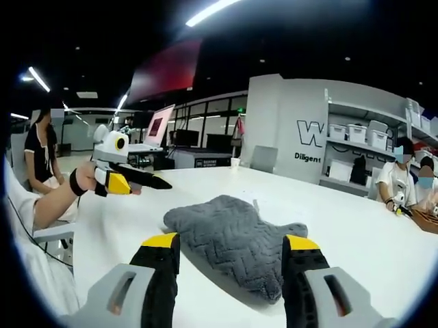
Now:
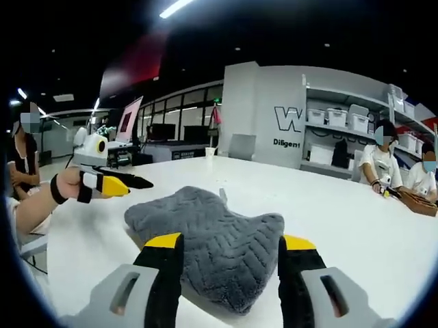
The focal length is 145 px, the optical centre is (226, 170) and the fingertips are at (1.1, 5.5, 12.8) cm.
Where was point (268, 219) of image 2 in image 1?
[295, 227]
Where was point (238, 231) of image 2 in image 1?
[270, 236]
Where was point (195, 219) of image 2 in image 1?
[236, 224]
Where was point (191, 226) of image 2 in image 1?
[233, 230]
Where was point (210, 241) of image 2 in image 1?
[251, 242]
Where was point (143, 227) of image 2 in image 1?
[186, 229]
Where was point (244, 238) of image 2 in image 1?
[276, 242]
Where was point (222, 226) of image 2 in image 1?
[256, 231]
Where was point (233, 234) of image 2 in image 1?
[266, 238]
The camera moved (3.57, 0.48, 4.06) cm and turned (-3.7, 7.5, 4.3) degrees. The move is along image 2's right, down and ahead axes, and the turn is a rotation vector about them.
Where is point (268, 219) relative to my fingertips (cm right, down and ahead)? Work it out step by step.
In image 1: (295, 227)
Lens distortion: too large to triangulate
Depth by eye ~ 20.8 cm
Right of the camera ~ 6.5 cm
Down from the camera ~ 7.5 cm
From the fingertips = (right, down, depth) - fingertips = (6.5, 7.5, 20.8) - (1.1, 5.5, 12.8) = (5.4, 2.0, 8.0) cm
Between the fingers? no
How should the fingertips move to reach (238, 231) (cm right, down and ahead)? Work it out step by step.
In image 1: (270, 236)
Lens distortion: too large to triangulate
Depth by eye ~ 19.0 cm
Right of the camera ~ 1.7 cm
Down from the camera ~ 8.5 cm
From the fingertips = (right, down, depth) - fingertips = (1.7, 8.5, 19.0) - (1.1, 5.5, 12.8) = (0.6, 3.0, 6.2) cm
Between the fingers? no
